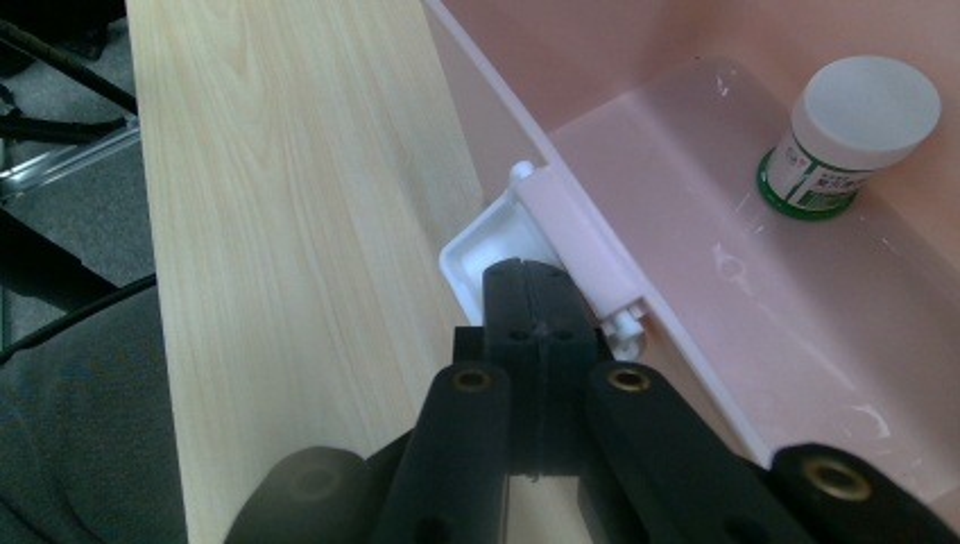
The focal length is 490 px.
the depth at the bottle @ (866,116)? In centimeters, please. about 17.1 cm
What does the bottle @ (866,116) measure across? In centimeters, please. about 3.7 cm
